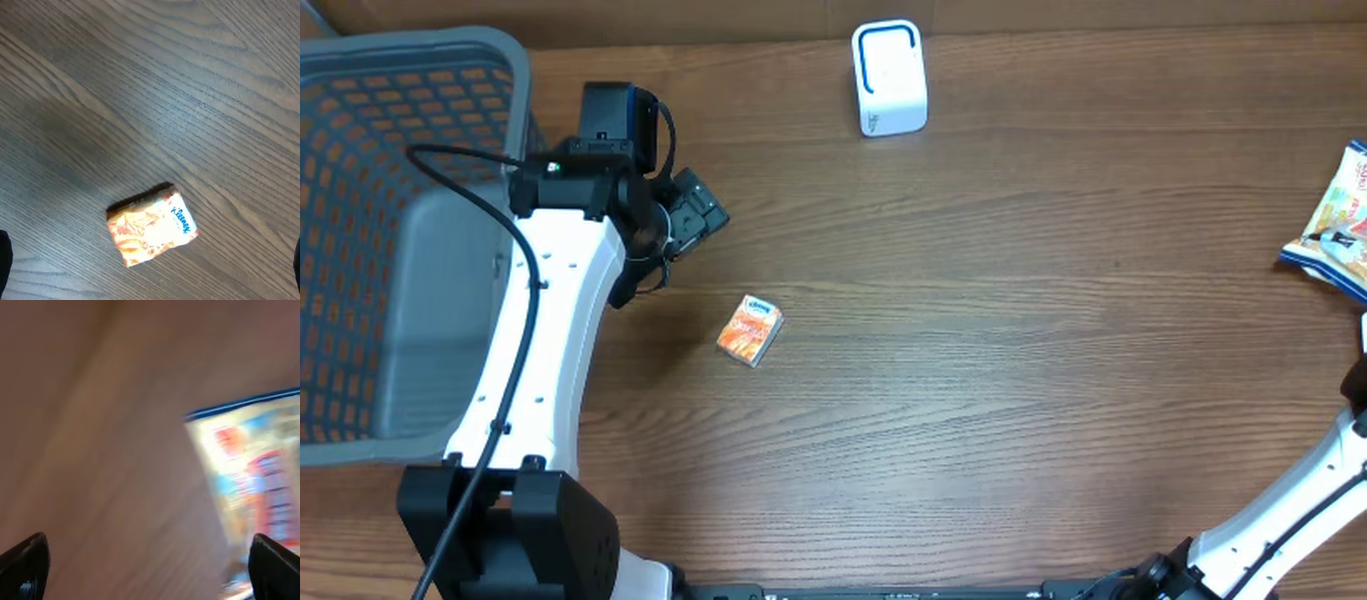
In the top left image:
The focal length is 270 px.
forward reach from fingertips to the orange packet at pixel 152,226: 0.12 meters
